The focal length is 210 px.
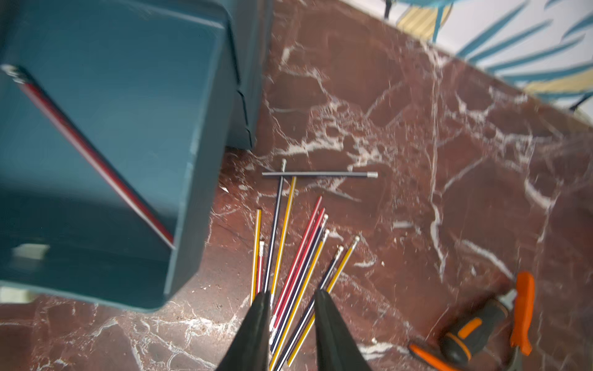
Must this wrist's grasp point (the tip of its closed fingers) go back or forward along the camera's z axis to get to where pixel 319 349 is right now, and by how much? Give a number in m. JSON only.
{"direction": "back", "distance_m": 0.021}

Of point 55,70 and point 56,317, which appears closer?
point 55,70

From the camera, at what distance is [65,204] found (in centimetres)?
15.7

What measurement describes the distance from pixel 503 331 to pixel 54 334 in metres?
0.630

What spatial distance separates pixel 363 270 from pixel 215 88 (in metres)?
0.304

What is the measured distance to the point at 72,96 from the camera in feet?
0.540

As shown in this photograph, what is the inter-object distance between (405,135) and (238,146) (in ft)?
0.944

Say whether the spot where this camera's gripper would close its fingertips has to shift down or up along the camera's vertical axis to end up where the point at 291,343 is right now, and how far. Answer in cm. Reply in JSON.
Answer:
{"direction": "down", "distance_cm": 15.5}

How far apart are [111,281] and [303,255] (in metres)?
0.233

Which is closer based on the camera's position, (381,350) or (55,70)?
(55,70)

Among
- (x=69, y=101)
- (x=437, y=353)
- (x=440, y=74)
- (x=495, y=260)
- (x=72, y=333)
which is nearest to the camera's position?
(x=69, y=101)

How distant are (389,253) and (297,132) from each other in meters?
0.232

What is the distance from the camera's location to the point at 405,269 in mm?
325

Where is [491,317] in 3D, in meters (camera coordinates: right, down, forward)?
(0.292, 0.183, 0.303)

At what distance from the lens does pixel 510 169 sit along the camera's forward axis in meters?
0.382

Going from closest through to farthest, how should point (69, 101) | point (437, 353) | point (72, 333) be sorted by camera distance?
point (69, 101), point (72, 333), point (437, 353)

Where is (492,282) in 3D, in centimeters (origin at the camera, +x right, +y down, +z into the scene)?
(32.7, 15.1, 33.7)

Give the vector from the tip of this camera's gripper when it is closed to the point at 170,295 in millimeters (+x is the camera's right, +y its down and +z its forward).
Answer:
(-67, 7, 19)

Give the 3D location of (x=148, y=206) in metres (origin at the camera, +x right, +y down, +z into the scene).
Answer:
(-0.112, 0.017, 0.163)

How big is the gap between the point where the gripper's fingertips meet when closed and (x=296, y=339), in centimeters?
24.5

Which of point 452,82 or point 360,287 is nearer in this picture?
point 360,287

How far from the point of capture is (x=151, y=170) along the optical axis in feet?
0.545

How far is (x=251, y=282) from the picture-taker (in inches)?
11.55

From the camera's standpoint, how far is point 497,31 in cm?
38.3

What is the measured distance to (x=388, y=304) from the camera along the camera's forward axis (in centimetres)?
31.3

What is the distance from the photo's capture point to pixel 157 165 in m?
0.167

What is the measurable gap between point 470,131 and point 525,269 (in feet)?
0.768
